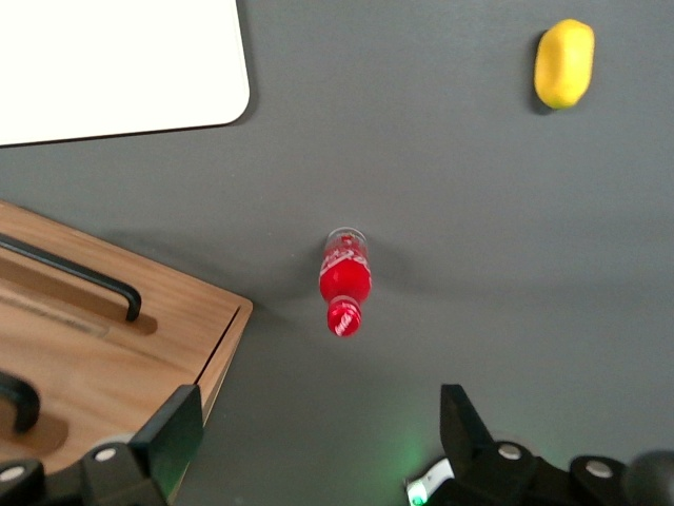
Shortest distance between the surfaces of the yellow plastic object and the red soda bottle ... 238 mm
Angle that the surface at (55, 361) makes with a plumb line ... 2°
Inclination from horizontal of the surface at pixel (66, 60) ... 0°
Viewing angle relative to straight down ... 20°
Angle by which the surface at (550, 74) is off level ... 72°
